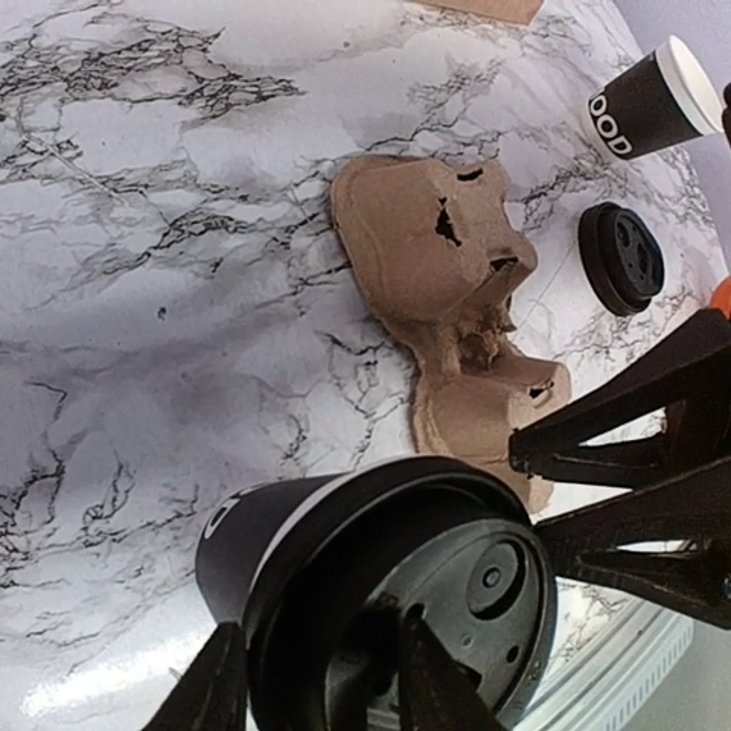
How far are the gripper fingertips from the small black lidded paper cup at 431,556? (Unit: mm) 28 mm
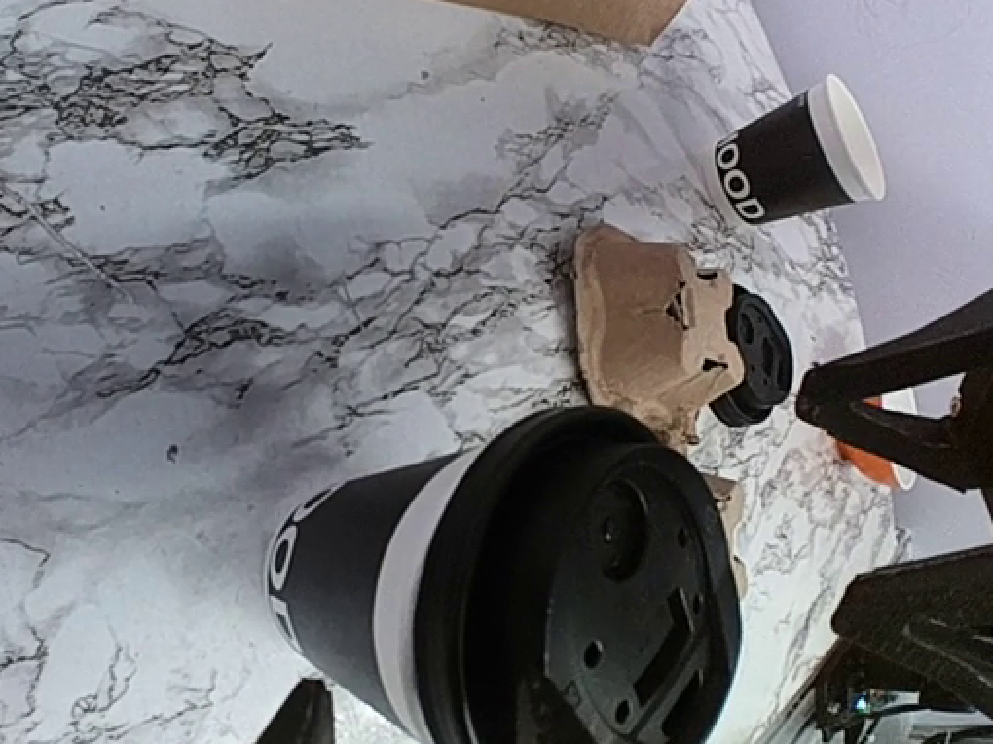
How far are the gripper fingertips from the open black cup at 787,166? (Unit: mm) 394 mm
